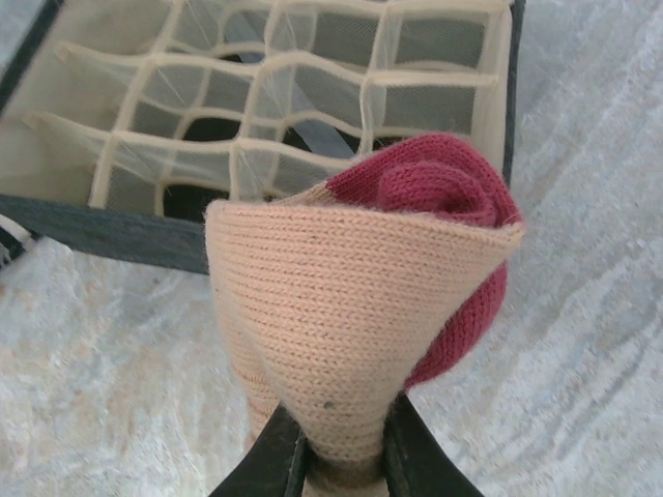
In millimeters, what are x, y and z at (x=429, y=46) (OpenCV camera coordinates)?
(67, -144, 286)

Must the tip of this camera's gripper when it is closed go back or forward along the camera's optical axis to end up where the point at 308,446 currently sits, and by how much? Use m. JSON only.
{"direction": "back", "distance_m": 0.023}

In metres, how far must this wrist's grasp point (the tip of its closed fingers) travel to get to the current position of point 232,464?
0.210

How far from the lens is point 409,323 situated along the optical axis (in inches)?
2.66

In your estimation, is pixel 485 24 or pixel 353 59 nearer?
pixel 485 24

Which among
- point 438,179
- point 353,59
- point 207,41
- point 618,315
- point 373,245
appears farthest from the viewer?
point 207,41

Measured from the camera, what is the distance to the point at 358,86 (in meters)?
0.266

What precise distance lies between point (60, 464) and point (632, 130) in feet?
1.605

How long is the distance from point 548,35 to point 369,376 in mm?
407

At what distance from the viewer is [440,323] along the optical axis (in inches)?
2.87

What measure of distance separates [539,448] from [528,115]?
25.2 centimetres

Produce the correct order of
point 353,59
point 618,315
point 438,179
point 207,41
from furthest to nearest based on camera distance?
point 207,41 → point 353,59 → point 618,315 → point 438,179

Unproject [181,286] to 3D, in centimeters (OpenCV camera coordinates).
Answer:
(-11.8, 2.8, 31.0)

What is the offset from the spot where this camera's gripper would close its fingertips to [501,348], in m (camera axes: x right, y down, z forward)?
(0.110, 0.032, 0.177)

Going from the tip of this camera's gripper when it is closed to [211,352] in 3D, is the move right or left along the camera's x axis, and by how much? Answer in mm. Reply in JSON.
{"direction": "left", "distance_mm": 91}

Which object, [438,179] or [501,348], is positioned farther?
[501,348]

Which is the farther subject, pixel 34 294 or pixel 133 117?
pixel 34 294

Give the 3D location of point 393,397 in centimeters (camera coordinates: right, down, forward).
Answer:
(1.0, 2.6, 7.2)

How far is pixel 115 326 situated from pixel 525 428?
29.5 cm

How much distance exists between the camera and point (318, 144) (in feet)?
1.075

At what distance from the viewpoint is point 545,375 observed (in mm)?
263

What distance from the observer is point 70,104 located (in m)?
0.272

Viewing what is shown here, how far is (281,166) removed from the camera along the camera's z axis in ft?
0.835

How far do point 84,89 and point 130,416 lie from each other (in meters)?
0.231

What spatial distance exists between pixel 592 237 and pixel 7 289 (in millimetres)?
454

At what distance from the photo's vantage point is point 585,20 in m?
0.362

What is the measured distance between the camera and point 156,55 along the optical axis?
27.2 cm
